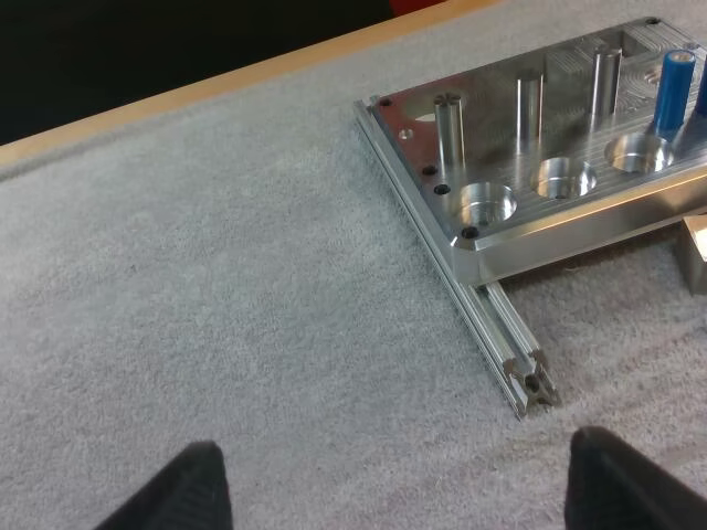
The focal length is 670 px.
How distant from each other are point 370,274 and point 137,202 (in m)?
0.230

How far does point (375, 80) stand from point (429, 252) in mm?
263

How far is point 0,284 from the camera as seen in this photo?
52.1cm

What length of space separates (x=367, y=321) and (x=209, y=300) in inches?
4.61

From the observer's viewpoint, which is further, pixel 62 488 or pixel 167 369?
pixel 167 369

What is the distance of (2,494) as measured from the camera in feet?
1.266

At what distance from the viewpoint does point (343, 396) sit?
397 mm

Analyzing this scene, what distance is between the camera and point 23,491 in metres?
0.385

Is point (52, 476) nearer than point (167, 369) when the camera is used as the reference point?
Yes

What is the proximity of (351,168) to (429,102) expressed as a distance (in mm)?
85

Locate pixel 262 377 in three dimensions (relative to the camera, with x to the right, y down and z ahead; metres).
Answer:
(-0.065, 0.062, 0.417)

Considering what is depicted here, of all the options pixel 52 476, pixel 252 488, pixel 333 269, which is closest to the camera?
pixel 252 488

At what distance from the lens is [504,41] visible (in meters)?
0.664

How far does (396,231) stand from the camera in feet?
1.615

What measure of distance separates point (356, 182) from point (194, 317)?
0.170 metres

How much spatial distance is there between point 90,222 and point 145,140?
0.383 ft

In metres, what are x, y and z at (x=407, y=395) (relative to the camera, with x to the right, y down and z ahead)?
(0.023, 0.069, 0.390)

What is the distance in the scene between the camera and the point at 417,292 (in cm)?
44.7

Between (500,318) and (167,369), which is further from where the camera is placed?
(167,369)

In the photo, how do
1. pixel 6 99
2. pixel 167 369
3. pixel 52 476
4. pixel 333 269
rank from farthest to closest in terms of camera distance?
pixel 6 99 > pixel 333 269 > pixel 167 369 > pixel 52 476

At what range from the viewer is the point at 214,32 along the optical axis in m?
0.973

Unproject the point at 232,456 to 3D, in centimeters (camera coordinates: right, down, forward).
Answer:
(-7.6, 10.1, 38.0)

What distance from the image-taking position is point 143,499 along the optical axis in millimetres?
83
